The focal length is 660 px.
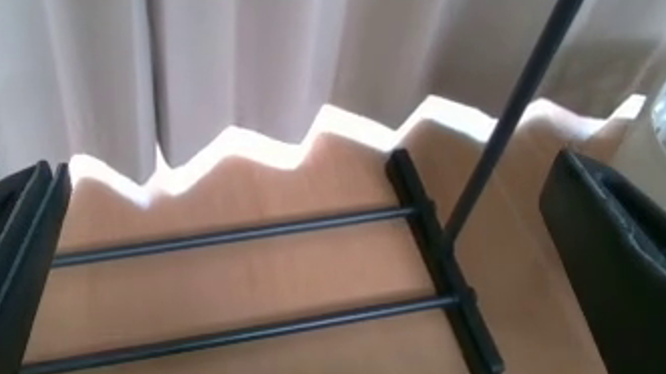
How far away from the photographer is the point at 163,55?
85.5 cm

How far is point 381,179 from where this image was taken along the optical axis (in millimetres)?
1138

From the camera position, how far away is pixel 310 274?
3.261ft

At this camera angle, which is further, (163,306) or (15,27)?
(163,306)

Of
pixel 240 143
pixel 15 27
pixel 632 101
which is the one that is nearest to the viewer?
pixel 15 27

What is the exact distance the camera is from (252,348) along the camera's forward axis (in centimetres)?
90.2

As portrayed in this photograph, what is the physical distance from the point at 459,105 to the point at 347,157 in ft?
0.737

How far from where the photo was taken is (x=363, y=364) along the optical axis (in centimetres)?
91.5

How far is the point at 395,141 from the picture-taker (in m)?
1.164

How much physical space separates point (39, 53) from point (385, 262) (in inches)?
23.02

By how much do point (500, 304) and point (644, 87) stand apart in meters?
0.527

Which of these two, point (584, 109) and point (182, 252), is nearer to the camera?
point (182, 252)

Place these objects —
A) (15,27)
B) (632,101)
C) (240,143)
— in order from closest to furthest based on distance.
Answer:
(15,27), (240,143), (632,101)

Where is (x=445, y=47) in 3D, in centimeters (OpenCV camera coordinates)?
(16.6, -21.3, 103.0)

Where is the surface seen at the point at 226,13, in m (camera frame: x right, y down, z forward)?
(-0.147, -0.236, 0.885)

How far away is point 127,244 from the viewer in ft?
3.168

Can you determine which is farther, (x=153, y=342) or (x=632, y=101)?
(x=632, y=101)

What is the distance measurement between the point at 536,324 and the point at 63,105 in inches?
30.13

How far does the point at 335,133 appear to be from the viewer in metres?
1.181

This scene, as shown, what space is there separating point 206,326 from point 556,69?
2.438ft

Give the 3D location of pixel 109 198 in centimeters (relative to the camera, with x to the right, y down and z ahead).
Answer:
(-36.3, 1.7, 102.6)

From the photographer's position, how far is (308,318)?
93.6 cm
